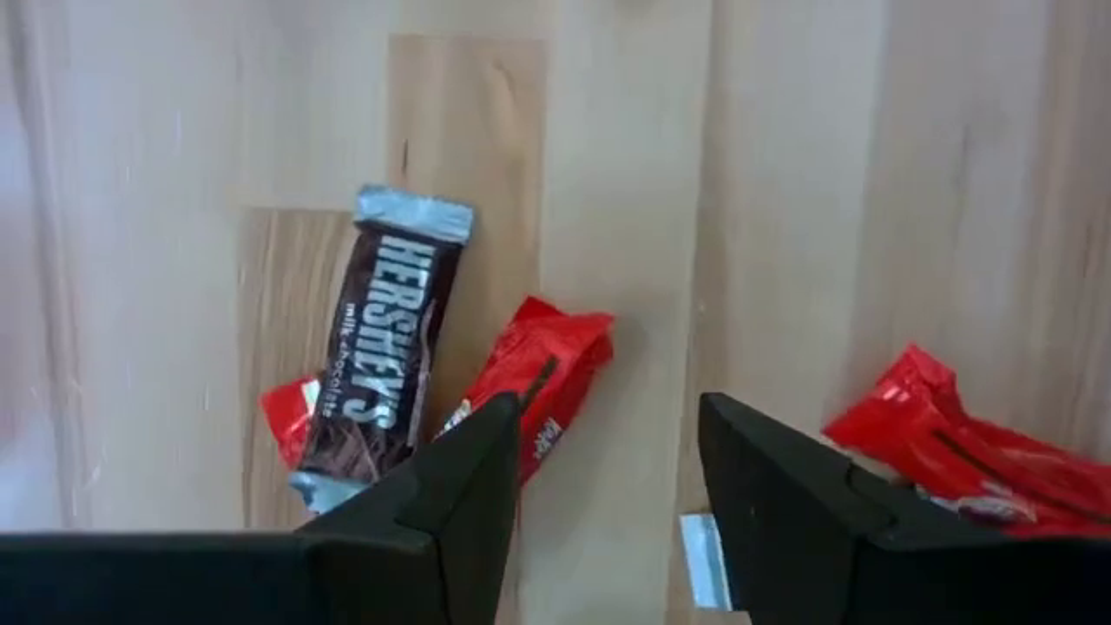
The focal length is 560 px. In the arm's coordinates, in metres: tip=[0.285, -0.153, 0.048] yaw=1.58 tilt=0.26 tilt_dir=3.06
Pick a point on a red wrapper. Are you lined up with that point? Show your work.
Red wrapper: pixel (1028, 488)
Going straight down, the gripper lands at: (595, 374)
Gap right in the image ≈ 0.117 m
Gap up in the image ≈ -0.032 m
Image right, in the arm's axes = (cos(yaw), sin(yaw)) = (cos(1.58), sin(1.58)) = (-0.009, 1.000)
Image up, in the arm's axes = (-sin(yaw), cos(yaw)) = (-1.000, -0.009)
Move = gap right × image right + gap up × image up = 0.117 × (-0.009, 1.000) + (-0.032) × (-1.000, -0.009) = (0.031, 0.117) m
New position = tip + move = (0.285, -0.153) + (0.031, 0.117) = (0.316, -0.036) m
Length of the move = √(0.031² + 0.117²) = 0.121 m
Lined up (within 0.02 m)? 0.121 ≥ 0.02, so no
